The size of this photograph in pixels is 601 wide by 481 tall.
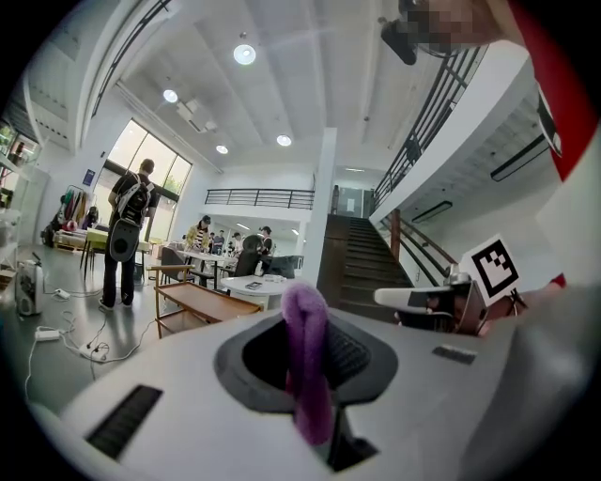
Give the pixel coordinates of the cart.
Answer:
(196, 305)

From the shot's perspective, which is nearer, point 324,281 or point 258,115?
point 324,281

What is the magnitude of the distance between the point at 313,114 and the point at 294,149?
151.9 cm

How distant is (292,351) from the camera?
8.4 centimetres

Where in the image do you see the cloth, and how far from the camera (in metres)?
[307, 361], 0.079 metres

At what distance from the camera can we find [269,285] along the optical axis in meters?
0.96

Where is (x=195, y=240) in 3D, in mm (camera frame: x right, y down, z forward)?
(-1816, -13, 2099)

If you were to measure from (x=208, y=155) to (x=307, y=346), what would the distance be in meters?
6.77

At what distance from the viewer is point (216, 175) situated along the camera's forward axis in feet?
17.88

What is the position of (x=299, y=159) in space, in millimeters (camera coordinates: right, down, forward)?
(-107, -3252, 5175)

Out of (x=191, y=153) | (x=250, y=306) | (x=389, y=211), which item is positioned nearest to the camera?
(x=250, y=306)

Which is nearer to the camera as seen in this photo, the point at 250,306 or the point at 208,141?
the point at 250,306

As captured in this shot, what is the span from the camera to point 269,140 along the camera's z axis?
14.655ft

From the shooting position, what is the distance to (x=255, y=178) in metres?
5.18

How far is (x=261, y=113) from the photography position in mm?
3437

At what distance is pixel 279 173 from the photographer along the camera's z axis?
16.813 ft

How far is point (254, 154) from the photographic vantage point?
504.1 cm

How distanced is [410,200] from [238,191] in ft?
18.13

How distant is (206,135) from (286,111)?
3.00 meters
